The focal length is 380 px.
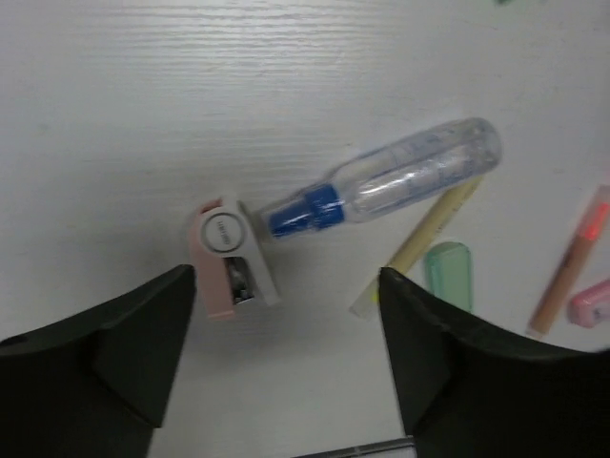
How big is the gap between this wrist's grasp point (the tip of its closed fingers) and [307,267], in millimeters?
79

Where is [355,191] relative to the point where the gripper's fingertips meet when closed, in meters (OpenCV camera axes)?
(0.035, -0.038, 0.043)

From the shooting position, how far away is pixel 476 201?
237 millimetres

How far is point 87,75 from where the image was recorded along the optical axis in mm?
173

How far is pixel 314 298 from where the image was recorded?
0.24m

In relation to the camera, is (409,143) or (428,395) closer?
(428,395)

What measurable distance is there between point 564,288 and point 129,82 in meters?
0.31

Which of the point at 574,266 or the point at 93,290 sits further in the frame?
the point at 574,266

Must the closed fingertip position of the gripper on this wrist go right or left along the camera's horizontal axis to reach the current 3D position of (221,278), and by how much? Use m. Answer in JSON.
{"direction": "left", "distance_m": 0.034}

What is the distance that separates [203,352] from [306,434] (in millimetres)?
105

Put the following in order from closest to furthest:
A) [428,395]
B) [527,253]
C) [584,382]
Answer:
[584,382]
[428,395]
[527,253]

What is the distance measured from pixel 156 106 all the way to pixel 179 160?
2.8 centimetres

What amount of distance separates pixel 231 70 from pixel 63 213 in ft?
0.37

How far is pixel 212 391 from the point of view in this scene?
0.24m

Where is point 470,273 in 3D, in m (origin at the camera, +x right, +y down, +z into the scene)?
(0.112, 0.026, 0.241)

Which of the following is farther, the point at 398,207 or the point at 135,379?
the point at 398,207

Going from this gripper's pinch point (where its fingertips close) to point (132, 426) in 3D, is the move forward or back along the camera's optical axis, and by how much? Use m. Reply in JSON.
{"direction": "back", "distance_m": 0.053}

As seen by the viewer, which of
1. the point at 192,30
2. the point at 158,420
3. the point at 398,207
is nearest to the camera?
the point at 158,420

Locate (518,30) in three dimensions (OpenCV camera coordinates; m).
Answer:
(0.124, -0.113, 0.207)

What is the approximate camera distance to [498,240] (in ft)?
0.82

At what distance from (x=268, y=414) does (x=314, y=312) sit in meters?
0.08

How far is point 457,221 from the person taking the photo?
0.24 metres

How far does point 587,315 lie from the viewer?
273mm

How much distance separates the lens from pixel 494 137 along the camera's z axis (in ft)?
0.68

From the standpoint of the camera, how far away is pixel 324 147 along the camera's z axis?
0.21m

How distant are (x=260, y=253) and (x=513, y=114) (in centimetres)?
17.3

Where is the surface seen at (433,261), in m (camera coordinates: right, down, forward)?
(0.085, 0.018, 0.236)
